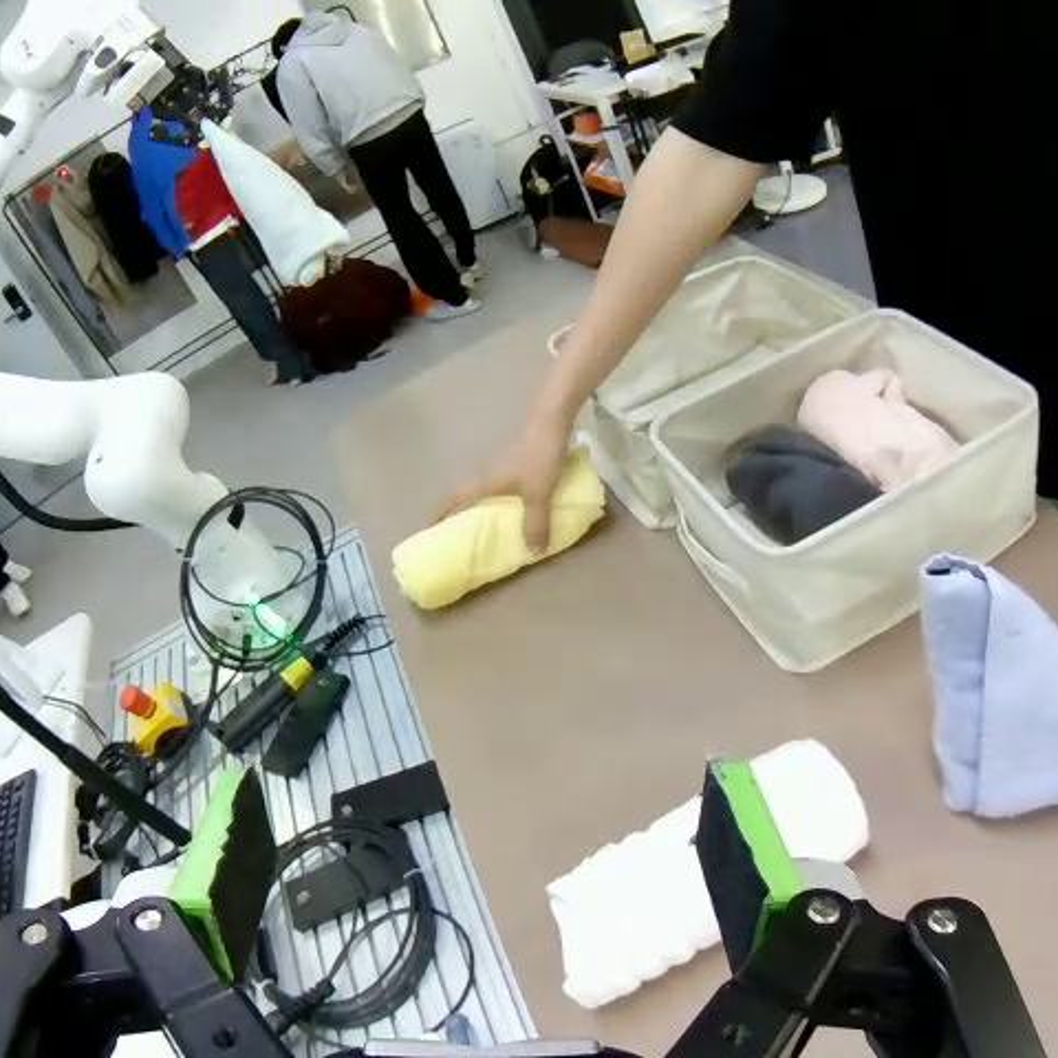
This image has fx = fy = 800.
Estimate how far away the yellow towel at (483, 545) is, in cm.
78.2
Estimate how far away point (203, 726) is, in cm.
101.1
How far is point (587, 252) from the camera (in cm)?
334.1
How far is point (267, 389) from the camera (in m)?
3.799
